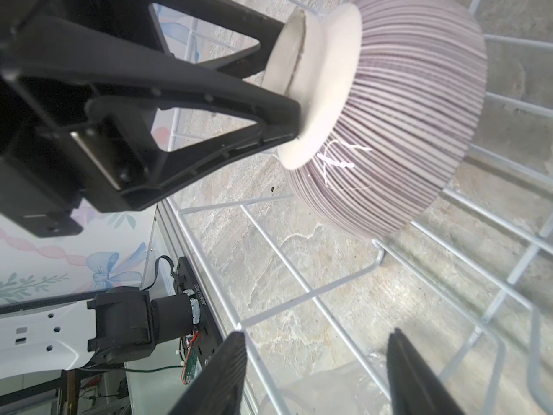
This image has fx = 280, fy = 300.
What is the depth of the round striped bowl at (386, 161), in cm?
9.3
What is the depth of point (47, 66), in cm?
7.0
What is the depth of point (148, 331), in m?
0.40
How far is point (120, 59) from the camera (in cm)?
8.0
